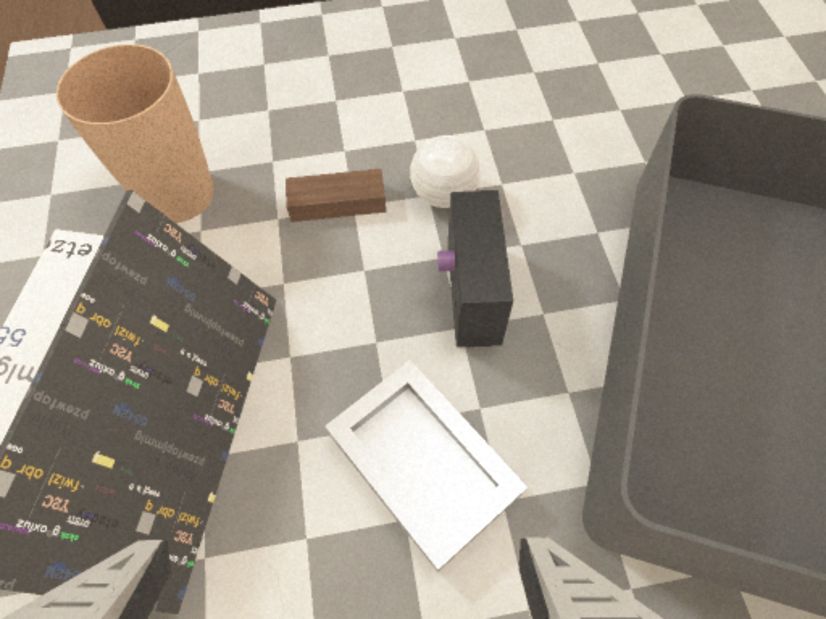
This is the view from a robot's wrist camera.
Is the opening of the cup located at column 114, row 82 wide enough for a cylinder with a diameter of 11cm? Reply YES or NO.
NO
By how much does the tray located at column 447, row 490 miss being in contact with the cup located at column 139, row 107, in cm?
about 17cm
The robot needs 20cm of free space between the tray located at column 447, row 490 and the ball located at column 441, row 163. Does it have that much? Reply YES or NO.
NO
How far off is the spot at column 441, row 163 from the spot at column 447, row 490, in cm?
about 18cm
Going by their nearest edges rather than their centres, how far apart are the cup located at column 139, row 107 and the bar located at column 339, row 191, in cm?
about 5cm
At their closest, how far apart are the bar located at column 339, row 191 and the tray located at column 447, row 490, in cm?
about 11cm
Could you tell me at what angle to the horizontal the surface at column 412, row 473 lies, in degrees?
about 0°
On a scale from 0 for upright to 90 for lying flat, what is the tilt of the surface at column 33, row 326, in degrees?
about 90°
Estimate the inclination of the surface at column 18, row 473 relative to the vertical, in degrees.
about 28°
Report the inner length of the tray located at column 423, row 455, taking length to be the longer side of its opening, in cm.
about 7cm
